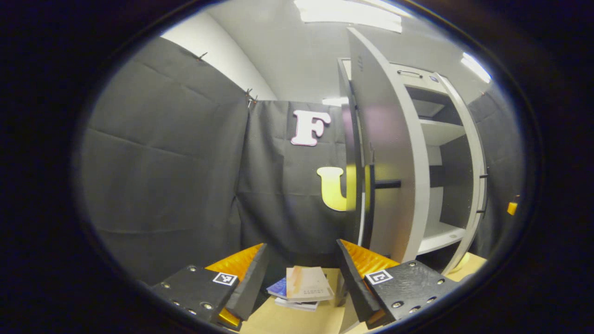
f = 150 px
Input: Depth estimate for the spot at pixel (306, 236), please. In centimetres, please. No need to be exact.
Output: about 81 centimetres
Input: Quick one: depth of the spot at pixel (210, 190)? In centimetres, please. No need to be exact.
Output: about 70 centimetres
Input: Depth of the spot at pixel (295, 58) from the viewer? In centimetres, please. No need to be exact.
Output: about 177 centimetres
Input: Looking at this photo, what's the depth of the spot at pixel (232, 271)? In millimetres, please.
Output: about 79 millimetres
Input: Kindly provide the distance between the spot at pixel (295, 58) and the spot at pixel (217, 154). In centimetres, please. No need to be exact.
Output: about 221 centimetres
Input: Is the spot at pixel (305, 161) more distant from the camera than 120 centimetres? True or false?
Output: false
